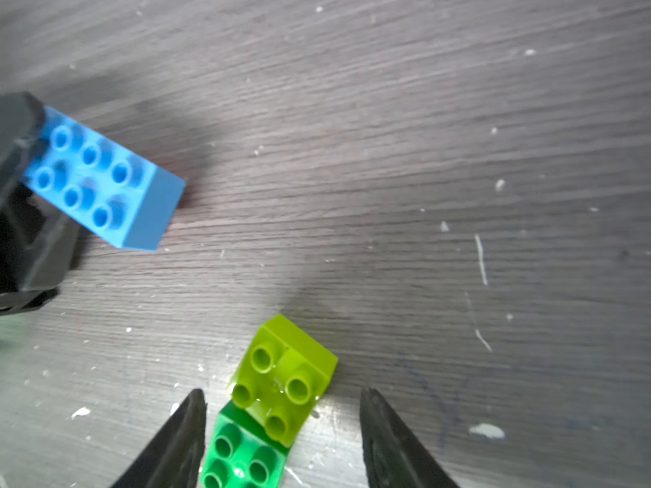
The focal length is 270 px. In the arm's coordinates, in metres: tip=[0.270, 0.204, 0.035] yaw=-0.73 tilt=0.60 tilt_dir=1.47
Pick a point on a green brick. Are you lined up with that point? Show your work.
Green brick: pixel (240, 454)
Where the gripper would land if lowered straight down: (294, 401)
Error right in the picture: about -0.023 m
Error up in the picture: about -0.024 m
Picture right, in the arm's axes = (cos(yaw), sin(yaw)) = (cos(-0.73), sin(-0.73)) = (0.745, -0.667)
Picture up, in the arm's axes = (-sin(yaw), cos(yaw)) = (0.667, 0.745)
Move = error right * picture right + error up * picture up = -0.023 * (0.745, -0.667) + (-0.024) * (0.667, 0.745) = (-0.033, -0.003) m
Goal = tip + move = (0.270, 0.204) + (-0.033, -0.003) = (0.237, 0.201) m
Length of the move = sqrt((-0.033)^2 + (-0.003)^2) = 0.033 m
Lined up (within 0.02 m)? 0.033 >= 0.02, so no
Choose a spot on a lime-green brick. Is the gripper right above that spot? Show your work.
Lime-green brick: pixel (287, 376)
Where the gripper would land if lowered straight down: (294, 401)
Error right in the picture: about -0.005 m
Error up in the picture: about 0.007 m
Picture right, in the arm's axes = (cos(yaw), sin(yaw)) = (cos(-0.73), sin(-0.73)) = (0.745, -0.667)
Picture up, in the arm's axes = (-sin(yaw), cos(yaw)) = (0.667, 0.745)
Move = error right * picture right + error up * picture up = -0.005 * (0.745, -0.667) + 0.007 * (0.667, 0.745) = (0.001, 0.009) m
Goal = tip + move = (0.270, 0.204) + (0.001, 0.009) = (0.271, 0.213) m
Length of the move = sqrt(0.001^2 + 0.009^2) = 0.009 m
Lined up (within 0.02 m)? 0.009 < 0.02, so yes
